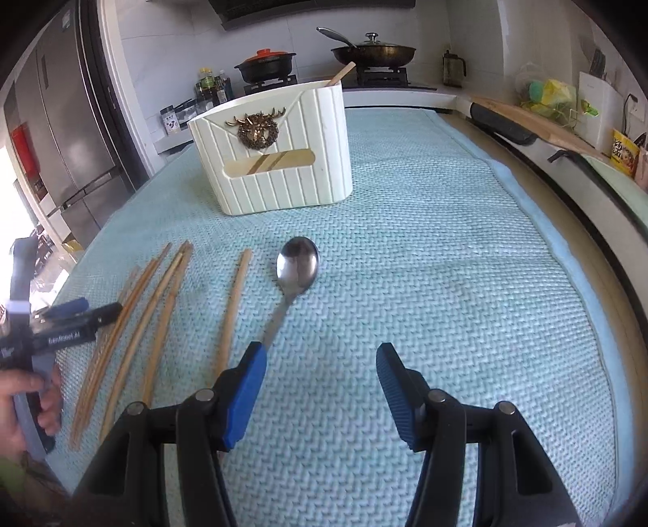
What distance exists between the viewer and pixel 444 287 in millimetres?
168

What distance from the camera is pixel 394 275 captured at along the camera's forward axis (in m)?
0.184

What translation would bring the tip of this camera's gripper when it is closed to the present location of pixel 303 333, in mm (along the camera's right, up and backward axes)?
(-12, 2, -34)

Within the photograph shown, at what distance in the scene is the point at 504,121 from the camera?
12.29 inches

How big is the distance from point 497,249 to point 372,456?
196mm

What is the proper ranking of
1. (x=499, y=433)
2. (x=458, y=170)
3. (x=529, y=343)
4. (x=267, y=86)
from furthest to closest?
(x=267, y=86) → (x=458, y=170) → (x=529, y=343) → (x=499, y=433)

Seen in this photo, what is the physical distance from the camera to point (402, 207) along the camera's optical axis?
23.7cm

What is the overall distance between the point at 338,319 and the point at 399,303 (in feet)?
0.144

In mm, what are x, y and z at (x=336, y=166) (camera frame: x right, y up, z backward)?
(16, 111, -225)

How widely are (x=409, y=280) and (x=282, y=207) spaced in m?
0.158

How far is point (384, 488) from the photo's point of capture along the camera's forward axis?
91 millimetres

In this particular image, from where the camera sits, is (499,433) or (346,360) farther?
(346,360)

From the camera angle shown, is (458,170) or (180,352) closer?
(180,352)

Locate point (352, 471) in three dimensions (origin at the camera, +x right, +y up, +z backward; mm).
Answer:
(17, -99, -100)

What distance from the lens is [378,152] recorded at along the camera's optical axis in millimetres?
347

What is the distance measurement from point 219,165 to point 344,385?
23.1 centimetres

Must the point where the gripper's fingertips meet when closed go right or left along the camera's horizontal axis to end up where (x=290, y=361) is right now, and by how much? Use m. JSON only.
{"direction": "left", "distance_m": 0.020}

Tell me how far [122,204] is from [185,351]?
1.070 meters

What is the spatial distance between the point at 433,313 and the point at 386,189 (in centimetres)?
16.6

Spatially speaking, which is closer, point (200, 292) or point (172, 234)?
point (200, 292)

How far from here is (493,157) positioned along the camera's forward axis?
0.310m

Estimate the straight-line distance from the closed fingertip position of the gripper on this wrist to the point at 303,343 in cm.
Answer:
3.1

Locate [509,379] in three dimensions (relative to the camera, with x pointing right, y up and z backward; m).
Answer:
(0.118, -0.062, -0.114)

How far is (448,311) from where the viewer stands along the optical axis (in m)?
0.155

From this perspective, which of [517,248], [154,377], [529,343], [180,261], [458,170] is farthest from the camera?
[458,170]

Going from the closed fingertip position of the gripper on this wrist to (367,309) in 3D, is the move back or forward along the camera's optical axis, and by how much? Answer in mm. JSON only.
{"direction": "forward", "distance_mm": 38}

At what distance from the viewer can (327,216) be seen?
0.238m
